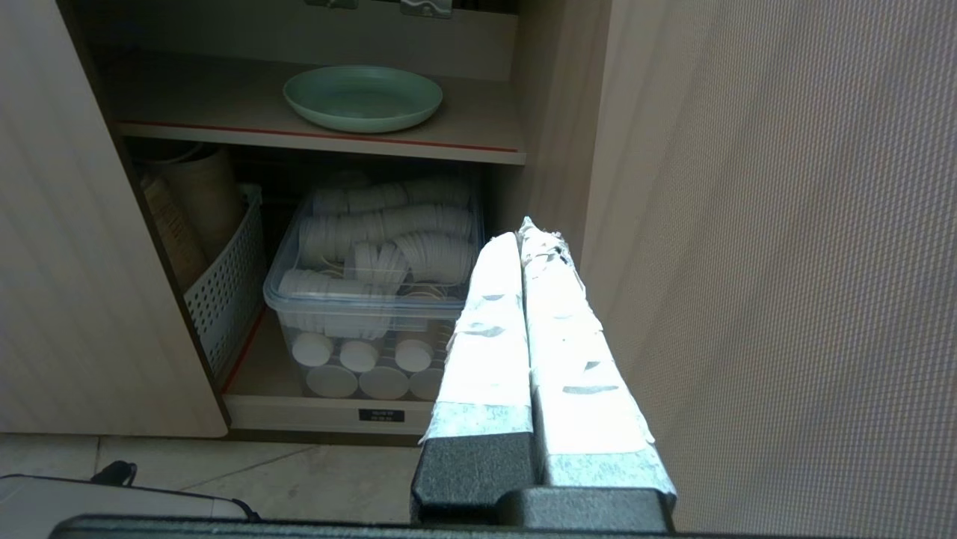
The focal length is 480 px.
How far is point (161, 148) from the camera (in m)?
0.737
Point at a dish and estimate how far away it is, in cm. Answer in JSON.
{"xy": [363, 96], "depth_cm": 68.2}
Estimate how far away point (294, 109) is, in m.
0.578
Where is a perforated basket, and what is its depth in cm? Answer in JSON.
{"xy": [224, 277], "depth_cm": 76.1}
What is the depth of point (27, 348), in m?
0.605
